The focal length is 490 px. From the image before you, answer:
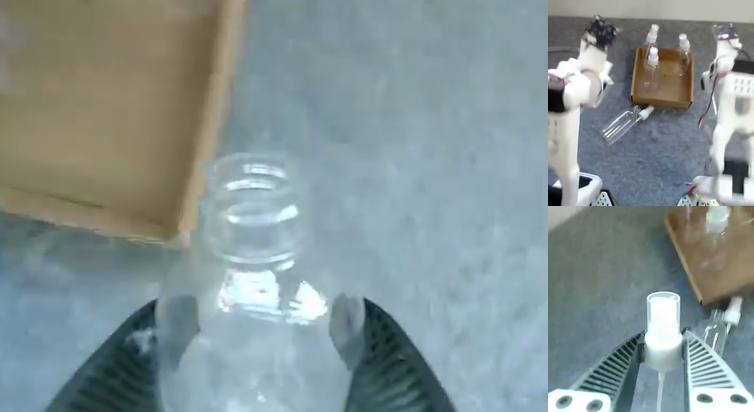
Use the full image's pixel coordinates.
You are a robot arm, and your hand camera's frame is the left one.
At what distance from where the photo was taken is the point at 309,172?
24.0cm

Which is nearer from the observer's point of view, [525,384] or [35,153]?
[35,153]

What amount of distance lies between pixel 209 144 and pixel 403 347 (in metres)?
0.121

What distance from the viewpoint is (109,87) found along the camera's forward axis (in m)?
0.231

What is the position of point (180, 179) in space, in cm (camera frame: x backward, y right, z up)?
(-23.5, -4.5, 1.3)

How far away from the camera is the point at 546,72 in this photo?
0.244 m

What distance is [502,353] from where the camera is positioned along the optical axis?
0.252 m

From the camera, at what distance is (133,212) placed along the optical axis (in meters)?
0.235

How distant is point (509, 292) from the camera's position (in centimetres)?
25.0

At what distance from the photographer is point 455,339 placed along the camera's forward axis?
250 millimetres

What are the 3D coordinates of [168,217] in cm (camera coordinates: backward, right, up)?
(-23.5, -5.0, -0.6)

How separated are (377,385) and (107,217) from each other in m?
0.155

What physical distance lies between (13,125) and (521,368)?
0.279 metres

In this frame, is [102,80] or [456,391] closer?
[102,80]

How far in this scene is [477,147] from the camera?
244 mm

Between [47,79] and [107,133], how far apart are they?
3.6cm
